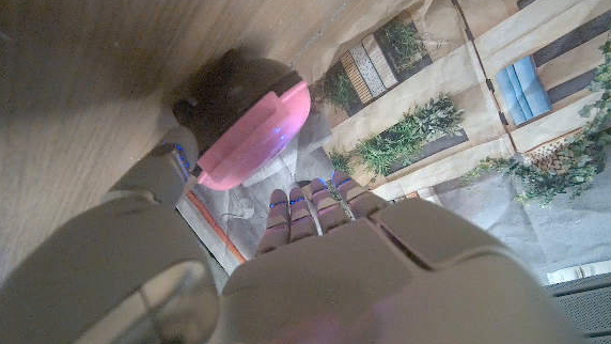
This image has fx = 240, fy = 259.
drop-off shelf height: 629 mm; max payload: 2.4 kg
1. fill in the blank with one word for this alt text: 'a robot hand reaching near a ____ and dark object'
pink
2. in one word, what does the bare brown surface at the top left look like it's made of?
wood
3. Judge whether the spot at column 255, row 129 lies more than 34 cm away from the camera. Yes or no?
No
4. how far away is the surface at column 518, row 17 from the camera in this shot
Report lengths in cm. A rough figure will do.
47 cm
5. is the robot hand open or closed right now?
it looks open
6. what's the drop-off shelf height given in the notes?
629 mm
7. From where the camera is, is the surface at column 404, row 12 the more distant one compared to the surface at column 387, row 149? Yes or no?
No
